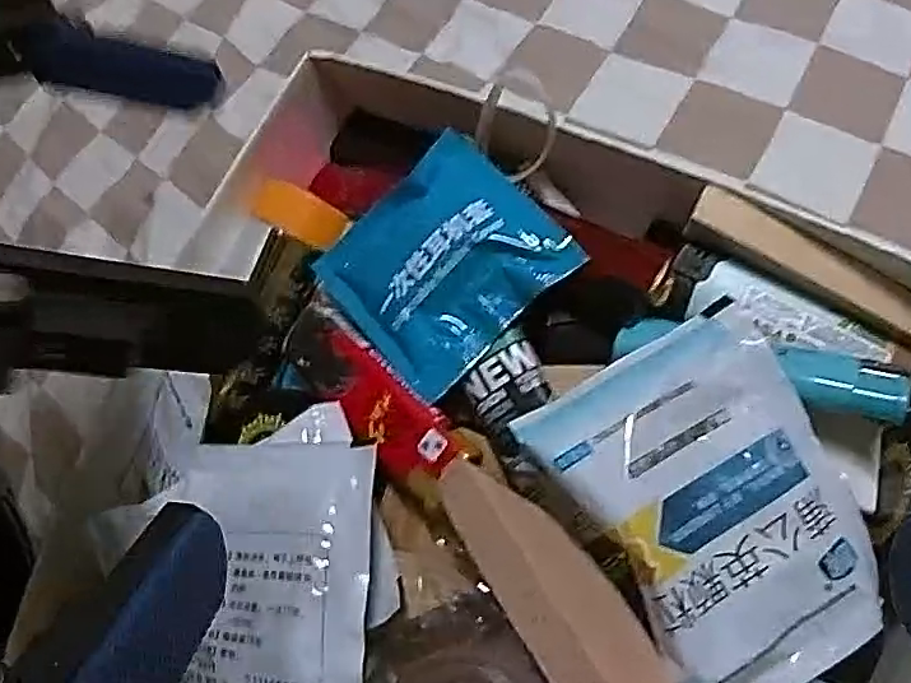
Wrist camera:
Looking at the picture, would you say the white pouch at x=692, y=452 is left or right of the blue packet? right
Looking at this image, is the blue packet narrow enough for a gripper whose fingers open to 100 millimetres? yes
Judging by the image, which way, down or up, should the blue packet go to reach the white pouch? down
